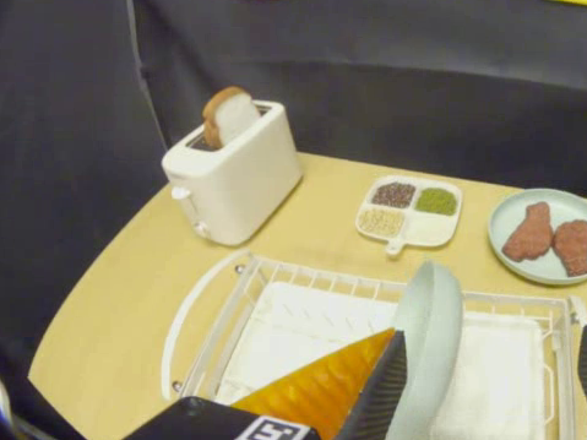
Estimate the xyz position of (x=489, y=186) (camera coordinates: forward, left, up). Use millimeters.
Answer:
(619, -337, 65)

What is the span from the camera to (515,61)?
1.710 feet

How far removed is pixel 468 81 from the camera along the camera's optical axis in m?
0.589

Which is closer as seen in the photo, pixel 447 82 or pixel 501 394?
pixel 501 394

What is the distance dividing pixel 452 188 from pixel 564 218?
193 mm

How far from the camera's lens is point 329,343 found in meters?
0.439

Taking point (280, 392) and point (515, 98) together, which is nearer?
point (280, 392)

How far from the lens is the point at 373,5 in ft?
1.909

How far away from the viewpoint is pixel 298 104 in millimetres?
802

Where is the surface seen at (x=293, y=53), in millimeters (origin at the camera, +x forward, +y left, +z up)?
(720, 28, 360)

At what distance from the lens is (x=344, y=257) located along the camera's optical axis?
0.545 m

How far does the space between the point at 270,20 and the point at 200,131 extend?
0.295 meters

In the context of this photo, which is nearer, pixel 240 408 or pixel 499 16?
pixel 240 408

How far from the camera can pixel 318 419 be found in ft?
0.314

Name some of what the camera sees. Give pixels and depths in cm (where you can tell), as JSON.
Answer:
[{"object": "plate", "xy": [431, 336]}, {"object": "toaster", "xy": [232, 177], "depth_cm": 54.9}, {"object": "wire rack", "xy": [289, 287]}, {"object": "dish", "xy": [552, 235], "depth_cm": 46.7}]

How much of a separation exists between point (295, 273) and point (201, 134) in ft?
0.932

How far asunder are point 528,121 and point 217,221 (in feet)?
1.817

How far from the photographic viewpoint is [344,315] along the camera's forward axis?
0.464m
